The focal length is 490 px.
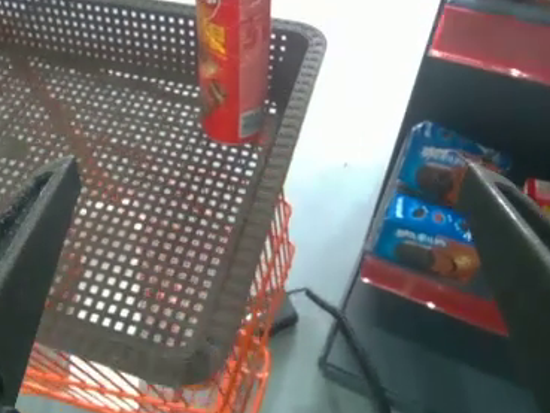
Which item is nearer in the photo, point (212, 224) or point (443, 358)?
point (212, 224)

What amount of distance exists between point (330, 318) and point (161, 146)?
799mm

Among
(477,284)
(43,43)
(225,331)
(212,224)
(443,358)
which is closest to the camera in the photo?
(225,331)

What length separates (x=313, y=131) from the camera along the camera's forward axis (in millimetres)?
1506

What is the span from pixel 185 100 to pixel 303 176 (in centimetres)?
90.5

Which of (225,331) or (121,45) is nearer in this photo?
(225,331)

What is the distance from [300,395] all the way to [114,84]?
80.0cm

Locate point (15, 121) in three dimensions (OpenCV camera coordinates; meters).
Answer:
(-0.273, -0.089, 0.494)

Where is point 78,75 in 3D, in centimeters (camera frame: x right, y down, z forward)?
(-22.2, -14.8, 53.6)

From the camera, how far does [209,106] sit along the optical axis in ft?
1.491

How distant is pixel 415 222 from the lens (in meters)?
0.672

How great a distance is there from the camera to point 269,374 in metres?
1.086

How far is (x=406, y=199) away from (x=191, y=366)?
469mm

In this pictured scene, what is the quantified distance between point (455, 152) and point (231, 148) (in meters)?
0.388

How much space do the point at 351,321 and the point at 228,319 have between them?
83.8 centimetres

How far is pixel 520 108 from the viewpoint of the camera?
2.294 ft

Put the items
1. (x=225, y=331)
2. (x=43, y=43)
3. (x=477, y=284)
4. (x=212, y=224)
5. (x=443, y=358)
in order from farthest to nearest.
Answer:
1. (x=443, y=358)
2. (x=477, y=284)
3. (x=43, y=43)
4. (x=212, y=224)
5. (x=225, y=331)

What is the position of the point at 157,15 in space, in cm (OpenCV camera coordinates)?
(-12.0, -19.5, 49.4)

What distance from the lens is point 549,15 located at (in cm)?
41.9

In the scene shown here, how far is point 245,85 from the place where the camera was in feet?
1.402

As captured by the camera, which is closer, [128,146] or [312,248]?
[128,146]

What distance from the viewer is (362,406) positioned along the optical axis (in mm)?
1063

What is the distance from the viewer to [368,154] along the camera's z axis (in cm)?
146.3
